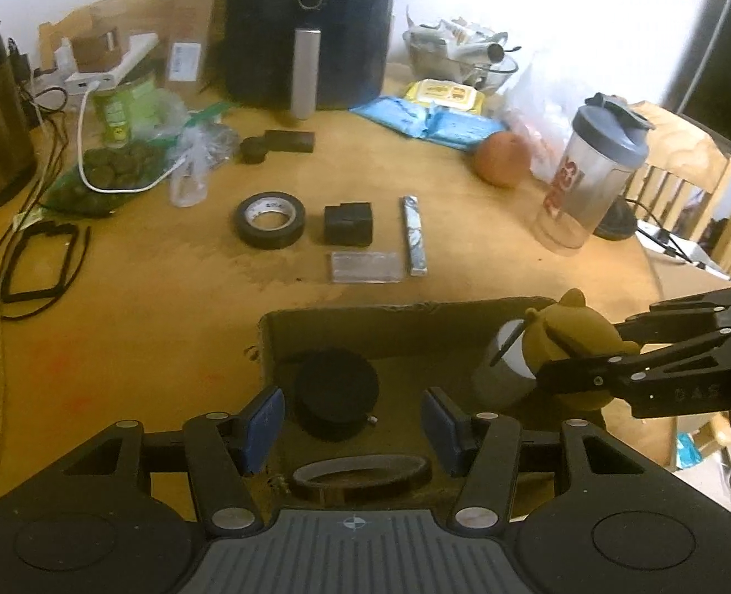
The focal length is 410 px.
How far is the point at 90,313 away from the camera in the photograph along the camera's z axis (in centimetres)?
32.8

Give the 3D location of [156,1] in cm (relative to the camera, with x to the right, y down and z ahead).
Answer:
(-44.4, -64.1, 62.9)

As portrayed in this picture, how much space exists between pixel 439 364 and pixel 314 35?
0.424 meters

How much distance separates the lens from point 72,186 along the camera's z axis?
376 mm

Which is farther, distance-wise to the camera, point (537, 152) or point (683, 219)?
point (683, 219)

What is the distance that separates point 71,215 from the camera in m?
0.395

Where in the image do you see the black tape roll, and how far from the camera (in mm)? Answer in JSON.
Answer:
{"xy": [270, 220], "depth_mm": 433}

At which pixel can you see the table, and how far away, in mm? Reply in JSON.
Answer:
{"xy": [135, 321], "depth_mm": 333}

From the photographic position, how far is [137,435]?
0.084 metres

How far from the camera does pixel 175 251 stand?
0.388 meters

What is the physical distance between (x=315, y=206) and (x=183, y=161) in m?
0.177

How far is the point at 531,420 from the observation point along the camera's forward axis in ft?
1.039

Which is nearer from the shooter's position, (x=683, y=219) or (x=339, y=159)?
(x=339, y=159)

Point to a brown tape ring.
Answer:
(360, 473)

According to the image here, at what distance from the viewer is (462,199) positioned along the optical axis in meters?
0.507

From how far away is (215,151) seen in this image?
476 millimetres

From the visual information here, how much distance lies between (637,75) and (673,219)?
500 mm

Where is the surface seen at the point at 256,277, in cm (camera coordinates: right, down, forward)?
(-10.4, -1.9, 38.3)

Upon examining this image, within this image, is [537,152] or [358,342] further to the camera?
[537,152]

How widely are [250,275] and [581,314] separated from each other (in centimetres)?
29.3
